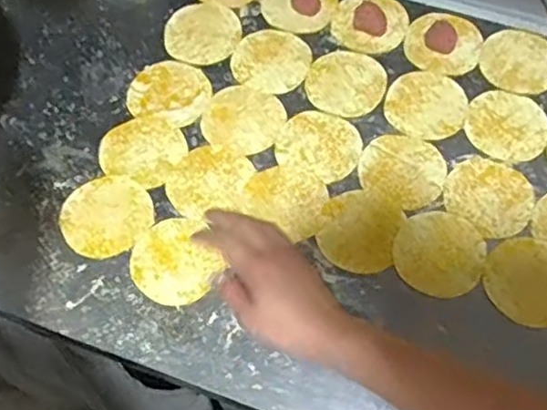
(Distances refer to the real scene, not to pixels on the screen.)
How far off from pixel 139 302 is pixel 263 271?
0.471 feet

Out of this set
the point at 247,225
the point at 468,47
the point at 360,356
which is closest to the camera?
the point at 360,356

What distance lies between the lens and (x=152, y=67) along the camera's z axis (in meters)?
0.702

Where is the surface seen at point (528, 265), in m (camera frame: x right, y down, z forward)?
(0.231, 0.055, 0.578)

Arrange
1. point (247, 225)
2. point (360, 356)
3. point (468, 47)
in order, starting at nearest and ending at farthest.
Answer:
1. point (360, 356)
2. point (247, 225)
3. point (468, 47)

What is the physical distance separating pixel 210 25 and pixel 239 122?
134mm

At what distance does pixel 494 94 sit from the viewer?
674 mm

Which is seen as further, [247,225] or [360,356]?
[247,225]

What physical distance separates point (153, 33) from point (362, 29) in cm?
23.1

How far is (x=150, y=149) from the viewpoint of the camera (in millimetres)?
654

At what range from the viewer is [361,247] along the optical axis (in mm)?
595

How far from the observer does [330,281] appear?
1.895 ft

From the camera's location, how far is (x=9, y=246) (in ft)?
1.982

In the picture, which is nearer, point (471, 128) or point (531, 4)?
point (471, 128)

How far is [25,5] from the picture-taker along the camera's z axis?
74.6cm

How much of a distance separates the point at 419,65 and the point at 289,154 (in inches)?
7.10

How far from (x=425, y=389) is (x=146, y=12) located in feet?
1.734

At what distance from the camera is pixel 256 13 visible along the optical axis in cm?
74.0

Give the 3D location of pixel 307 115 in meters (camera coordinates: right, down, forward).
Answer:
(0.036, -0.091, 0.667)

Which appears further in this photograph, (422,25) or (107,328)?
(422,25)

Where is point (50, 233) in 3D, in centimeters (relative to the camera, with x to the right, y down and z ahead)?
(-20.6, 2.7, 61.1)

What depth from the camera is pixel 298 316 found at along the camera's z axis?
46.6 cm

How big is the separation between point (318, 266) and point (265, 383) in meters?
0.116
